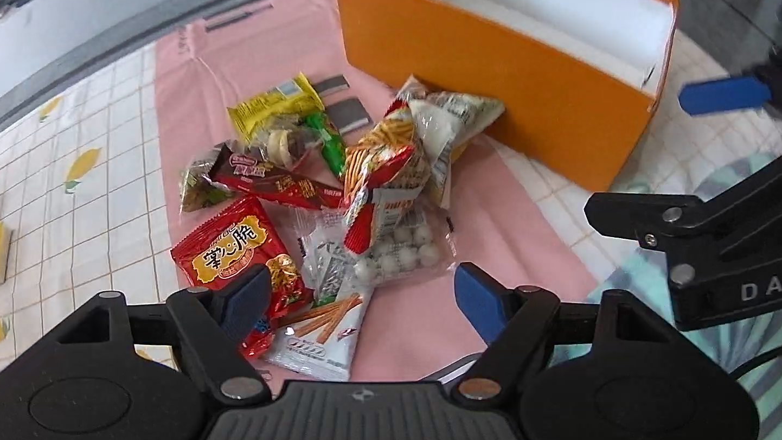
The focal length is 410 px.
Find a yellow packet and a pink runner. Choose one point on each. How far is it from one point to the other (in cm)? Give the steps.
Yellow packet: pixel (295, 96), depth ≈ 38.7 cm
Pink runner: pixel (416, 332), depth ≈ 26.1 cm
Gap in the image plane ≈ 20.9 cm
Depth gap = 38.7 − 26.1 = 12.6 cm
Total distance = √(gap in the image plane² + depth gap²) = √(20.9² + 12.6²) = 24.4 cm
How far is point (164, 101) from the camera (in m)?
0.431
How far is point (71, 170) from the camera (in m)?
0.390
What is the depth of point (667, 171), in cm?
30.7
